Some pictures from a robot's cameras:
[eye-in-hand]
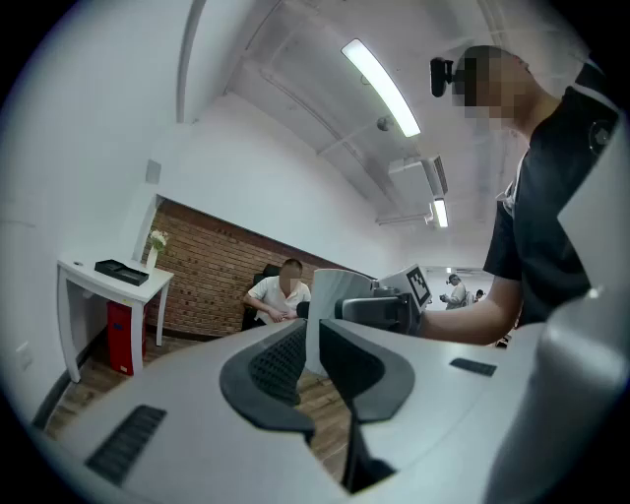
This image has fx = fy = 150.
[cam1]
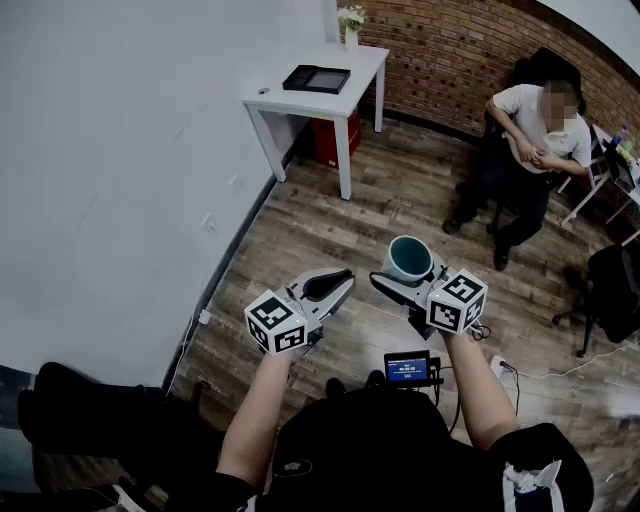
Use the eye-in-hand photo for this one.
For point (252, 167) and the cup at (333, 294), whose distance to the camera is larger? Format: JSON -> {"value": "point (252, 167)"}
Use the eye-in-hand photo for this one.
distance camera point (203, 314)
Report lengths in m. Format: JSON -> {"value_m": 1.34}
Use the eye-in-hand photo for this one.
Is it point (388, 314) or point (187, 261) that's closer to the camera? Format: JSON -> {"value": "point (388, 314)"}
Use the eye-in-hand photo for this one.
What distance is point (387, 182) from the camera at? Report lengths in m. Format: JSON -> {"value_m": 2.59}
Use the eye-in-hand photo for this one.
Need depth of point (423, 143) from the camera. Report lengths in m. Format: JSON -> {"value_m": 1.58}
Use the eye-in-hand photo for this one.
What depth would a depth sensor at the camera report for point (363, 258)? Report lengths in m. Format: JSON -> {"value_m": 2.97}
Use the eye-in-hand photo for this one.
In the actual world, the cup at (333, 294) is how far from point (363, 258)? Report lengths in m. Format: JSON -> {"value_m": 2.99}
